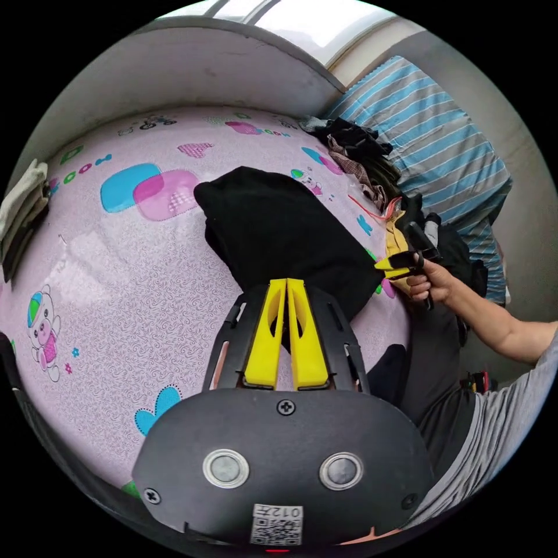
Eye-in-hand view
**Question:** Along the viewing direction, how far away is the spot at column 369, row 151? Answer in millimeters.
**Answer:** Looks like 689 mm.

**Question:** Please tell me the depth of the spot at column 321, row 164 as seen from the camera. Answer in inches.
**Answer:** 28.3 in or so.

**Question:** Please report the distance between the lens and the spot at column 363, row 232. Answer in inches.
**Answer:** That's 24.0 in.

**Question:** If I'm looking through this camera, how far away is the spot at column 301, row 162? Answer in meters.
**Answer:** It's roughly 0.619 m from the lens.

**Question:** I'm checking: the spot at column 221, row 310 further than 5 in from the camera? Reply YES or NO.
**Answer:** YES

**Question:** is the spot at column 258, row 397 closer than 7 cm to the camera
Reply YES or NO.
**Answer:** YES

